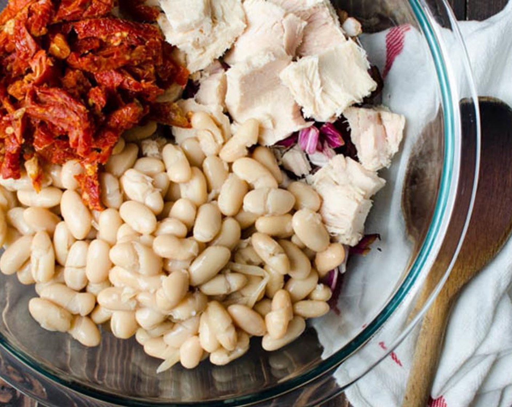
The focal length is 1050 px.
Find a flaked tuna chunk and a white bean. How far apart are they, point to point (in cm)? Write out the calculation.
Flaked tuna chunk: at (329, 81), depth ≈ 33.4 cm
White bean: at (70, 299), depth ≈ 33.5 cm
Difference across the image ≈ 10.8 cm
Depth difference = 33.5 − 33.4 = 0.1 cm
Distance = √(difference across the image² + depth difference²) = √(10.8² + 0.1²) = 10.8 cm
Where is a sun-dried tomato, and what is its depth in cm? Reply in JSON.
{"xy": [62, 115], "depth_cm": 32.0}
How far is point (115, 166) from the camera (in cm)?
33.5
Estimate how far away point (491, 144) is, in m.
0.373
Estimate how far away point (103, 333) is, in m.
0.349
